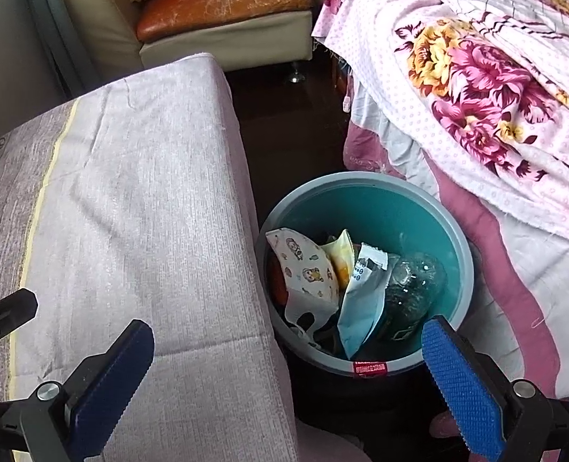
(1) The printed white wrapper located at [302, 268] is how far from the camera? (in cm) No need to be exact. Just the number.
Solution: 34
(2) Which of the cream sofa located at [208, 8] and the teal bin located at [406, 206] is at the front, depth-wise?
Solution: teal bin
(3) Please report the distance between the lens and the cloth-covered table located at [144, 206]. (in cm) No need to be exact. Just the number.
Solution: 32
(4) Now find how far the cloth-covered table located at [144, 206] is from the teal bin located at [406, 206]. (in cm) No need to be exact. Just the number.
Solution: 31
(5) Please report the distance between the lens and the pale blue pouch located at [361, 308]. (in cm) No need to be exact. Just the number.
Solution: 34
(6) Tell me the distance from the camera to the yellow packet located at [342, 254]. (in cm) No need to be exact. Just the number.
Solution: 38
(7) Tell me the distance between the printed white wrapper located at [302, 268] and pixel [300, 48]. (in cm) No need to be exact. Just the number.
Solution: 106
